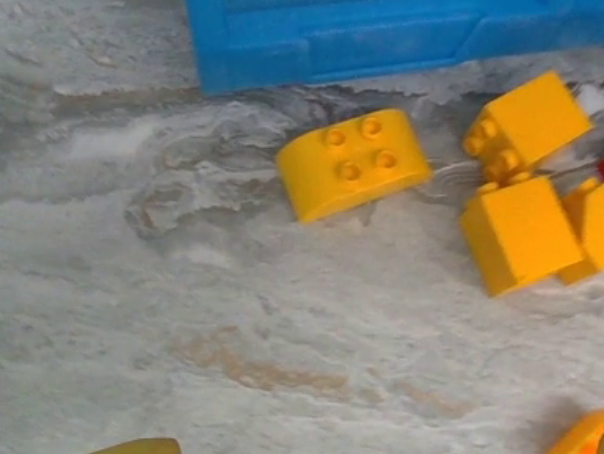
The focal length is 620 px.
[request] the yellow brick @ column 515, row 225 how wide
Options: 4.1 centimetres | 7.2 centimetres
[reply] 4.1 centimetres
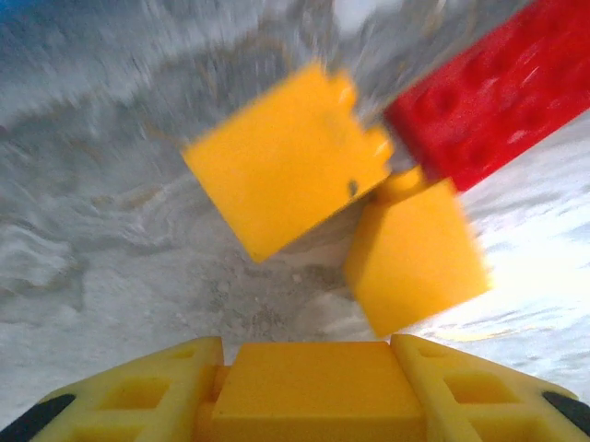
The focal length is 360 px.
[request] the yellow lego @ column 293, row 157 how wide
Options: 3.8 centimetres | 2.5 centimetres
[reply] 3.8 centimetres
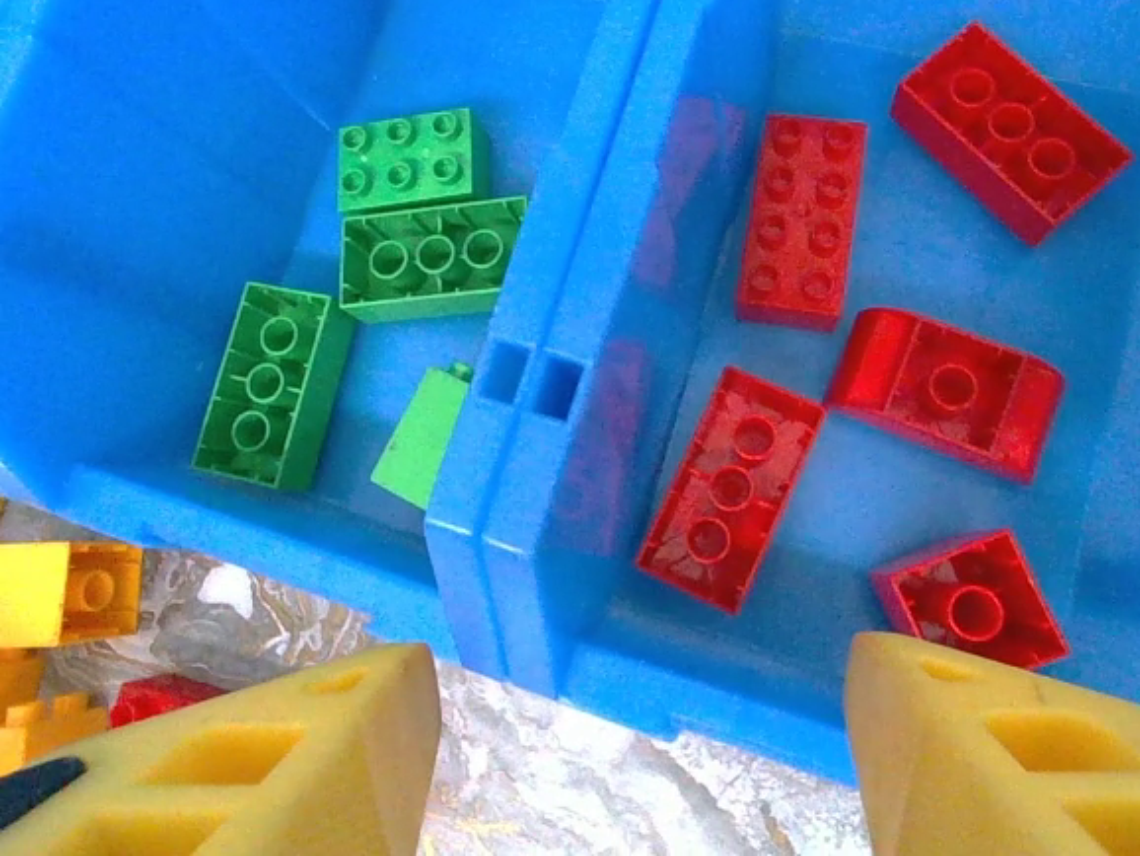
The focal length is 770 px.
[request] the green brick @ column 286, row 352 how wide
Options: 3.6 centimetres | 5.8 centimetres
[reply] 3.6 centimetres
